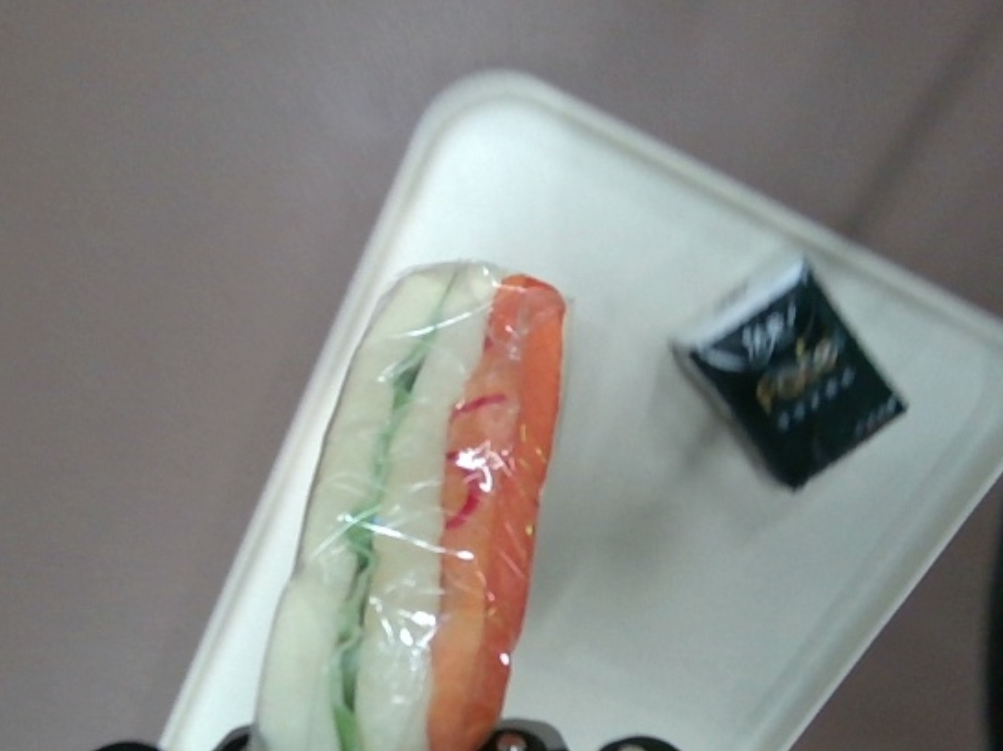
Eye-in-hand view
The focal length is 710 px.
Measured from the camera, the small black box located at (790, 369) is 25.7 centimetres away.
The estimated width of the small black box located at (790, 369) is 5.2 centimetres.
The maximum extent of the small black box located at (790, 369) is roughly 7.4 centimetres.
